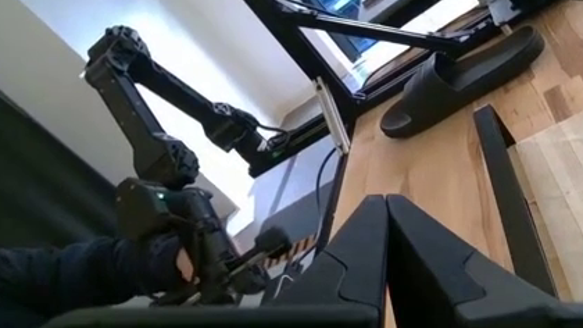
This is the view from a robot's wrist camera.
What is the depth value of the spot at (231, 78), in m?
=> Looks like 3.60 m.
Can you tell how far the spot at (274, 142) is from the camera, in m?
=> Looks like 0.98 m.
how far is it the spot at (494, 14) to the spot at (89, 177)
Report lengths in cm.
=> Roughly 193 cm.
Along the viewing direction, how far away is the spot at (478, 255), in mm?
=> The camera is 72 mm from the spot at (478, 255).
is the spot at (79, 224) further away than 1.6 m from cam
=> Yes
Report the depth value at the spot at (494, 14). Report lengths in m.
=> The spot at (494, 14) sits about 0.69 m away.
